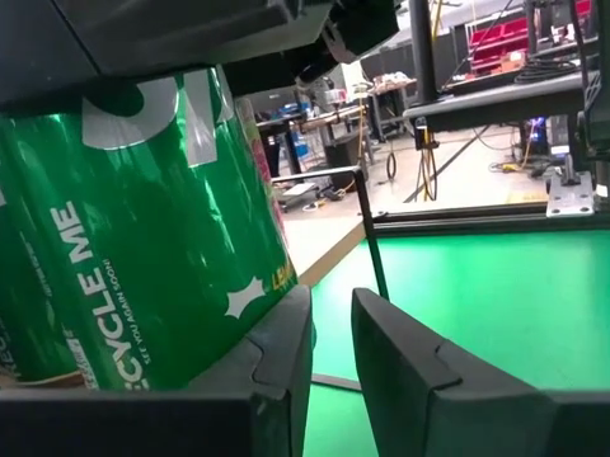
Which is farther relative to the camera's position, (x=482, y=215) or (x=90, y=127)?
(x=482, y=215)

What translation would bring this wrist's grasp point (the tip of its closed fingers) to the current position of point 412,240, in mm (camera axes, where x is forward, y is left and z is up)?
(484, -146, 3)

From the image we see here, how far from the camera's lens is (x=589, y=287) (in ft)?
1.260

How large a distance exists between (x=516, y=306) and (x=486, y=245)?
14.8 cm

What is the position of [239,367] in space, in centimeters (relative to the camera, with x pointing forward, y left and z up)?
(6.3, 1.0, -2.2)

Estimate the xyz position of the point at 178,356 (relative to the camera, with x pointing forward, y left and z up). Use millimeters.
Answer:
(91, 28, -29)

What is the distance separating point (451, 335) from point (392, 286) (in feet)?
0.400

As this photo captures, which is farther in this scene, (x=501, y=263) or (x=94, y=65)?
(x=501, y=263)

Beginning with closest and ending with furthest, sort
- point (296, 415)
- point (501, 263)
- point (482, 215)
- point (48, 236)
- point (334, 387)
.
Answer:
1. point (296, 415)
2. point (48, 236)
3. point (334, 387)
4. point (501, 263)
5. point (482, 215)

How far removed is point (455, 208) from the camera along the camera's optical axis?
64.0cm

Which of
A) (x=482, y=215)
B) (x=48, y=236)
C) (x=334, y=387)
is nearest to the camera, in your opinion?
(x=48, y=236)

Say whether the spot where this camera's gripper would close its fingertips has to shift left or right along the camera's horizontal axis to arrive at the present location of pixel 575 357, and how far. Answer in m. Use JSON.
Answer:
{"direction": "right", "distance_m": 0.192}

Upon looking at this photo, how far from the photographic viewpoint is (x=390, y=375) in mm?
74

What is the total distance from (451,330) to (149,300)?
33.5cm

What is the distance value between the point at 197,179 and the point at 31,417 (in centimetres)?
6.2

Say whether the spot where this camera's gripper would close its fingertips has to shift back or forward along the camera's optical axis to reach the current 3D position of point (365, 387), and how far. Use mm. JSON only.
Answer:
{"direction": "back", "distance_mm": 19}

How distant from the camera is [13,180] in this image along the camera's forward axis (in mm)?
84

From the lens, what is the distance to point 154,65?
0.073 meters

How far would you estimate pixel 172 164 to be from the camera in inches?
3.41

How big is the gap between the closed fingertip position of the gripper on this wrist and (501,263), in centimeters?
41.5

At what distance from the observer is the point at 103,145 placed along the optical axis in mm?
83

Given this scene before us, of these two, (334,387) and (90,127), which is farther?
(334,387)

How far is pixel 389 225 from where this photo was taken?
0.655 meters

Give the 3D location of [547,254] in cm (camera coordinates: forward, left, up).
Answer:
(45.9, -26.7, -2.9)

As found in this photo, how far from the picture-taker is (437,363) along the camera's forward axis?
0.065 metres
